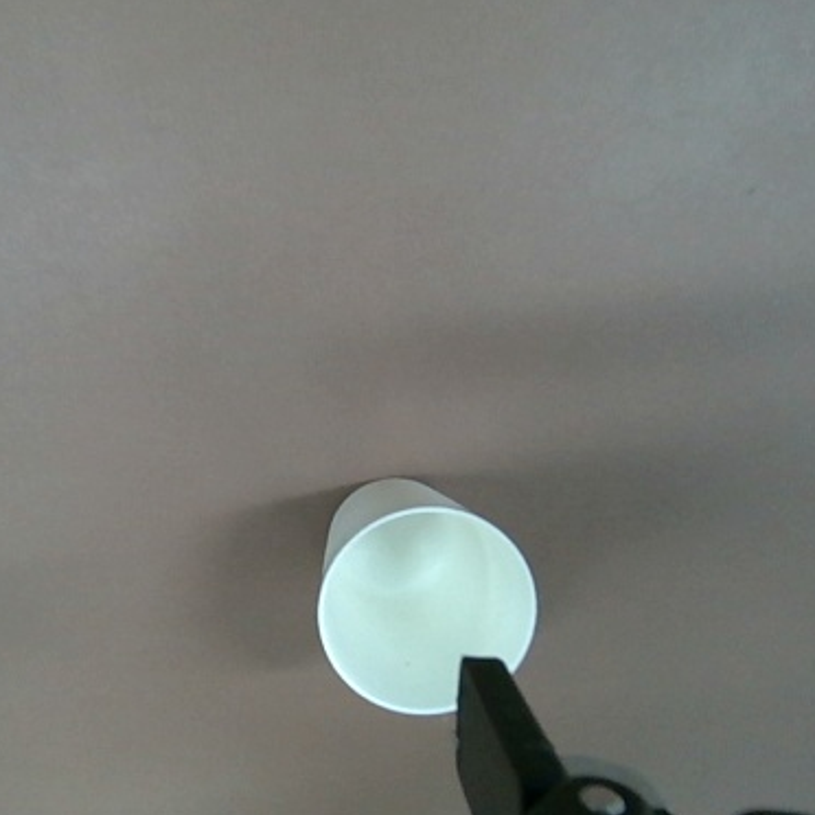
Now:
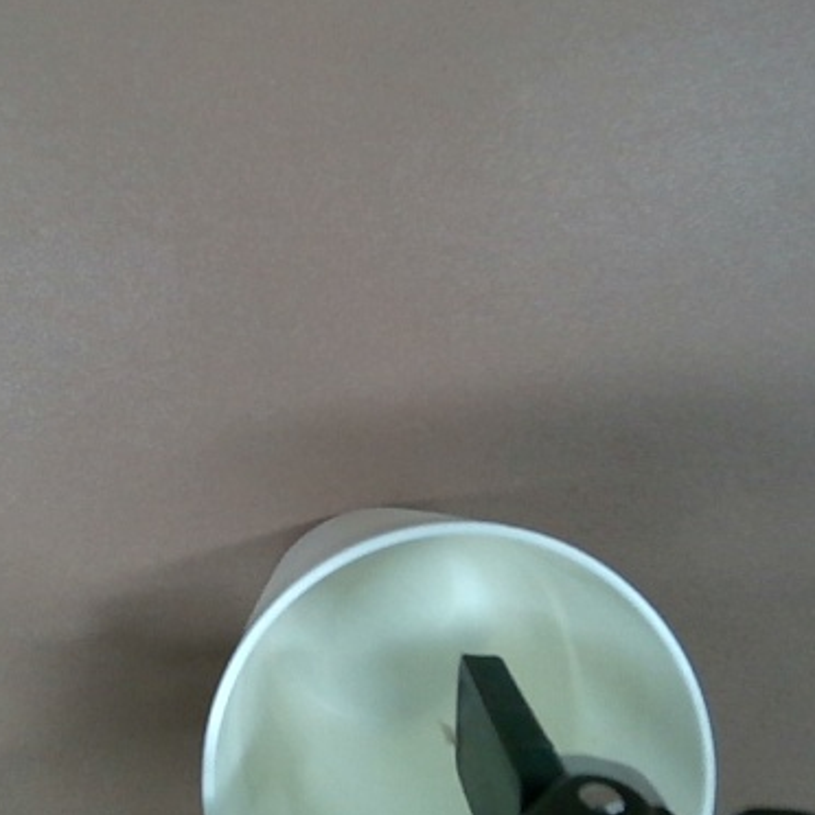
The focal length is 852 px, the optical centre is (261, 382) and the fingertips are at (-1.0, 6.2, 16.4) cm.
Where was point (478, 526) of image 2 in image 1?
[456, 511]
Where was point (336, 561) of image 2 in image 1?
[371, 526]
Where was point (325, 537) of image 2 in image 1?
[363, 506]
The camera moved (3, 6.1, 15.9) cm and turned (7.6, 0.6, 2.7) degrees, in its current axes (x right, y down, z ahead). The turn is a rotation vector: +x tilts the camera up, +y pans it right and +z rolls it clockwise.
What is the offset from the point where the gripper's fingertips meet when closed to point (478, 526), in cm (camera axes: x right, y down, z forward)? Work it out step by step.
Same point in image 1: (456, 511)
Lens distortion: small
Corrected for the turn = (456, 511) rotated by (-7.6, -0.6, -2.7) degrees = (461, 620)
Parallax in y = 620 - 526 = 94 px
Pixels from centre = 620 - 382 = 238 px
Depth = (focal length · move down - pixels from centre · move ahead) / parallax = (852 · 6.1 - 238 · 15.9) / 94 = (5197.2 - 3784.2) / 94 = 1413 / 94 = 15.0 cm
Right of the camera = (x - centre x) · depth / focal length = (478 - 261) · 15.0 / 852 = 3.8 cm
Down from the camera = (y - centre y) · depth / focal length = (526 - 382) · 15.0 / 852 = 2.5 cm
From the fingertips = (right, down, depth) - fingertips = (3.8, 2.5, 15.0) - (-1.0, 6.2, 16.4) = (4.8, -3.7, -1.4) cm
Between the fingers? no
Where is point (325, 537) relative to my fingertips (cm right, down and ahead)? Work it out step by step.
Same point in image 1: (363, 506)
Lens distortion: small
Corrected for the turn = (363, 506) rotated by (-7.6, -0.6, -2.7) degrees = (365, 619)
Parallax in y = 619 - 537 = 82 px
Pixels from centre = 619 - 382 = 237 px
Depth = (focal length · move down - pixels from centre · move ahead) / parallax = (852 · 6.1 - 237 · 15.9) / 82 = (5197.2 - 3768.3) / 82 = 1428.9 / 82 = 17.4 cm
Right of the camera = (x - centre x) · depth / focal length = (325 - 261) · 17.4 / 852 = 1.3 cm
Down from the camera = (y - centre y) · depth / focal length = (537 - 382) · 17.4 / 852 = 3.2 cm
From the fingertips = (right, down, depth) - fingertips = (1.3, 3.2, 17.4) - (-1.0, 6.2, 16.4) = (2.3, -3.0, 1.0) cm
Between the fingers? no
